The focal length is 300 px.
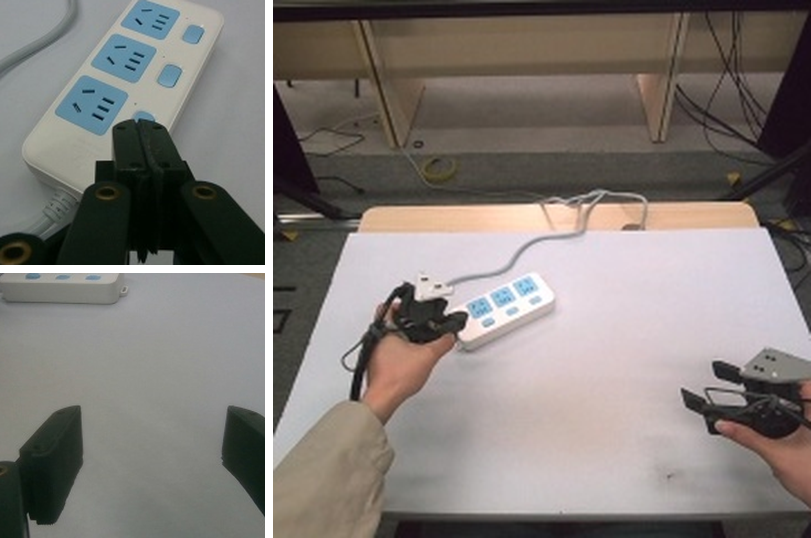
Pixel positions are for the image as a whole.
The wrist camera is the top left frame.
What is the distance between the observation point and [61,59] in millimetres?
234

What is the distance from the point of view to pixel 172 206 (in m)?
0.08

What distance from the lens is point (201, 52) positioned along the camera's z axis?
0.20m

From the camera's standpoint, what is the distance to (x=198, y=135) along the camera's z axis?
20.6cm

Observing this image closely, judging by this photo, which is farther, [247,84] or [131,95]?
[247,84]

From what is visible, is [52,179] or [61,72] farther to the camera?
[61,72]

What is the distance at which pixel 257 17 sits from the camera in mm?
265

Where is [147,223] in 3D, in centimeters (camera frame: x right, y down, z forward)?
(0.4, 2.4, 8.2)

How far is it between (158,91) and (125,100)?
0.072 ft

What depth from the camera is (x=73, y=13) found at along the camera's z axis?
257 mm

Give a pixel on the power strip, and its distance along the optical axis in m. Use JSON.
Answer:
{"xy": [124, 88], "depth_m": 0.185}

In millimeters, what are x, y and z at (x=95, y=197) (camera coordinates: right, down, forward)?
(-9, 15, 71)

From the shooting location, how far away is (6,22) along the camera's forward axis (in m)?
0.25

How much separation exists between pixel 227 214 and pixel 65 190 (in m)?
0.11

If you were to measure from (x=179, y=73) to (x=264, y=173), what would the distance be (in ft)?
0.27

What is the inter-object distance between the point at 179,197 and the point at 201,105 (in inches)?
5.97

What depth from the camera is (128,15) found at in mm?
215

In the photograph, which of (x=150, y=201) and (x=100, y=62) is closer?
(x=150, y=201)
